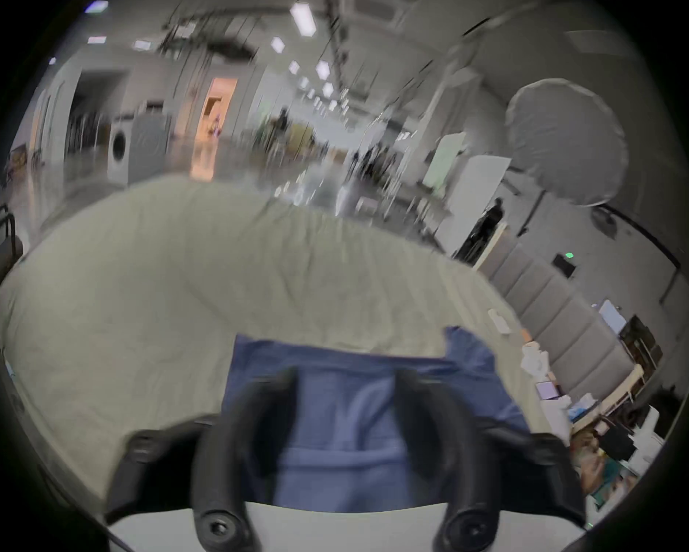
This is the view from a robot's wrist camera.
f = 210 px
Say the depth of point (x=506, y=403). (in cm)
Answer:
It's 36.0 cm away.
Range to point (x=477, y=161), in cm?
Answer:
It's roughly 274.0 cm from the lens.
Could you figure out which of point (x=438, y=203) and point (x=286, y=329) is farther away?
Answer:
Looks like point (x=438, y=203).
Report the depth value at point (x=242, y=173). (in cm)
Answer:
Around 249.5 cm.
